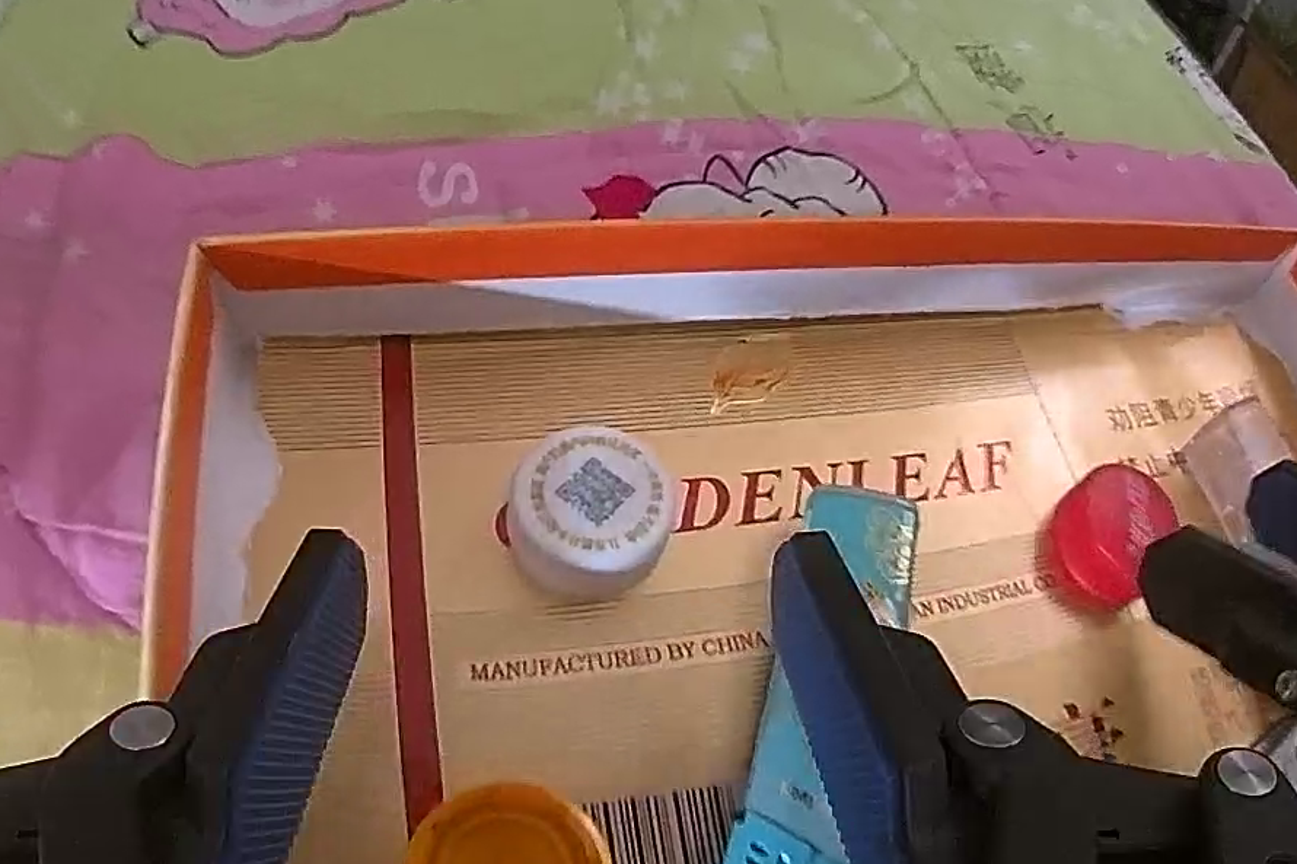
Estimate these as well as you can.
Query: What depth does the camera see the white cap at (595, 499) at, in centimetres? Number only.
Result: 15.5
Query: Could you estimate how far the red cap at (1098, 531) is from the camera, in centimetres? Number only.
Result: 16.2
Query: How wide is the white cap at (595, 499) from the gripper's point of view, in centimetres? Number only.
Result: 2.9
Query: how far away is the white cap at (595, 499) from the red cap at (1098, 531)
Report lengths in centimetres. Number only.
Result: 10.7
